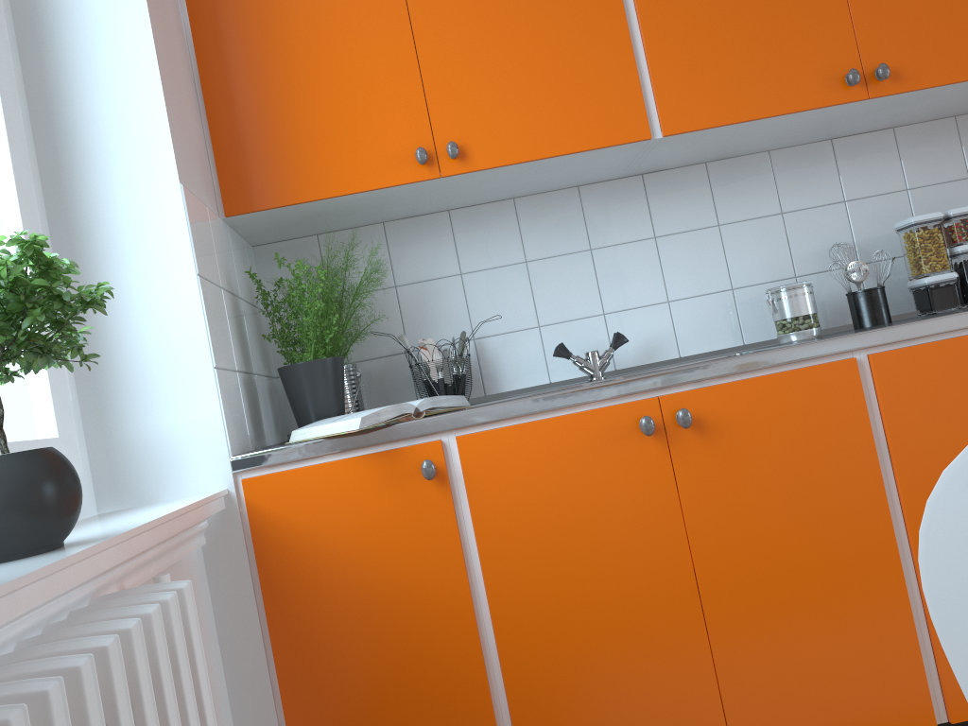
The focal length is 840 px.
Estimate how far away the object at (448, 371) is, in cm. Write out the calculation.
Edges: (447, 348), (449, 395)
Physical size ≈ 12.4 cm
Size in the image = √((449 - 447)² + (395 - 348)²) = 47 px
Distance from the camera = focal length × physical size / size in the image = 840 × 12.4 / 47 = 221.6 cm
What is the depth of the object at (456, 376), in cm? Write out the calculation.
Edges: (456, 354), (454, 395)
Physical size ≈ 10.9 cm
Size in the image = √((456 - 454)² + (395 - 354)²) = 41 px
Distance from the camera = focal length × physical size / size in the image = 840 × 10.9 / 41 = 223.3 cm
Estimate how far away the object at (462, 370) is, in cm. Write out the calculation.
Edges: (460, 338), (463, 395)
Physical size ≈ 15.2 cm
Size in the image = √((463 - 460)² + (395 - 338)²) = 57 px
Distance from the camera = focal length × physical size / size in the image = 840 × 15.2 / 57 = 224.0 cm
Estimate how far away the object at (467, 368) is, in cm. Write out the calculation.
Edges: (468, 342), (462, 394)
Physical size ≈ 13.8 cm
Size in the image = √((468 - 462)² + (394 - 342)²) = 52 px
Distance from the camera = focal length × physical size / size in the image = 840 × 13.8 / 52 = 222.9 cm
